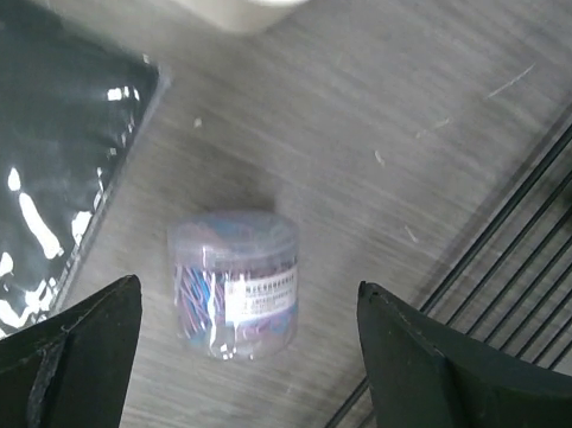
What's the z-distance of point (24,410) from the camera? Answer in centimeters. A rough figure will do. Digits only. 7
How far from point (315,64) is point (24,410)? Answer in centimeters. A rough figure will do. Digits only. 20
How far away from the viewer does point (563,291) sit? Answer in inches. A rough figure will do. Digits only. 12
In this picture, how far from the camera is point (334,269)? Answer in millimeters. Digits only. 258
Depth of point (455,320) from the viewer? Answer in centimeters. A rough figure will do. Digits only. 28
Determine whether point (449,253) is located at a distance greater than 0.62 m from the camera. no
